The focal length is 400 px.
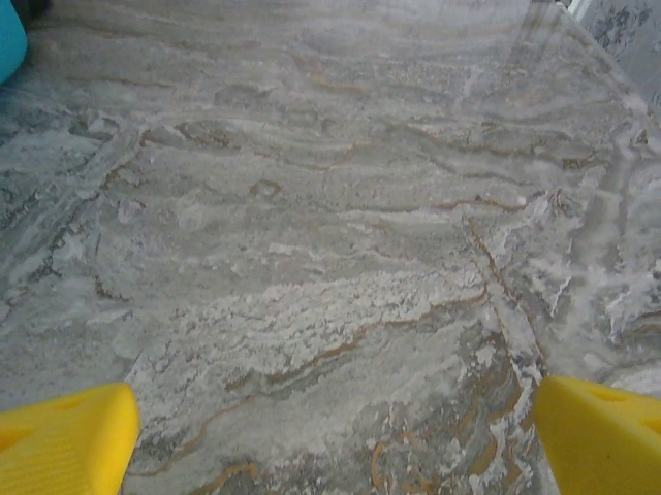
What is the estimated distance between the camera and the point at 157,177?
19.5cm

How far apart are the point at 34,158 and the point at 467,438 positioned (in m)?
0.232

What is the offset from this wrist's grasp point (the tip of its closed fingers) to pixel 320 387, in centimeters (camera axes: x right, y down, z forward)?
(-0.5, 1.3, 4.7)

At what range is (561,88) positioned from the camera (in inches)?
9.95

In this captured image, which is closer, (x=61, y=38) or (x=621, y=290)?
(x=621, y=290)

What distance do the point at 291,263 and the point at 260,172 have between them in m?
0.056

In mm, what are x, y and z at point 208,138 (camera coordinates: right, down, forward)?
(-65, -58, 213)

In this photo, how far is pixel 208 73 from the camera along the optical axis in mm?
247

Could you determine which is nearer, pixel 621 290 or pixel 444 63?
pixel 621 290

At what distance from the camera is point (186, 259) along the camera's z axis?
16.9cm

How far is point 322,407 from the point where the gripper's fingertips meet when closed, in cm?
4.7

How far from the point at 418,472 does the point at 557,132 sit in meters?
0.197

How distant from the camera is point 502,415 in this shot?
0.137m

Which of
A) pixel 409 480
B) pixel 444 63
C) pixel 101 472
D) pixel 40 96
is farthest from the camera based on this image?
pixel 444 63

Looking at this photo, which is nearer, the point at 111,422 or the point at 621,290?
the point at 111,422

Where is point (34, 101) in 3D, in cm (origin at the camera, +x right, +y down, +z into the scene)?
(-16.8, -8.3, 22.5)

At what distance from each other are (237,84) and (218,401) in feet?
0.607

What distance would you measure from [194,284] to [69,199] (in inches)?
3.12

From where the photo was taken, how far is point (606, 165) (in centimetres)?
21.2

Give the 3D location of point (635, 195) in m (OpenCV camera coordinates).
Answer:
(0.152, -0.026, 0.200)

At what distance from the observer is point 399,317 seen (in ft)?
0.516

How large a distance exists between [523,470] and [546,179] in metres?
0.140

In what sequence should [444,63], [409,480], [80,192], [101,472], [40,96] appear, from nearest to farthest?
[101,472] → [409,480] → [80,192] → [40,96] → [444,63]

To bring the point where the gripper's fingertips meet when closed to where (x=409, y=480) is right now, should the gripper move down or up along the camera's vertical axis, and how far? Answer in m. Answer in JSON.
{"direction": "down", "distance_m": 0.037}

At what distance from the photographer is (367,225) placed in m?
0.183

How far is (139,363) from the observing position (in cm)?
14.3

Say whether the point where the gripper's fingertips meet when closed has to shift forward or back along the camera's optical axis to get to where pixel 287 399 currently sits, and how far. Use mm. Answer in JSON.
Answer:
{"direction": "forward", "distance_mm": 44}
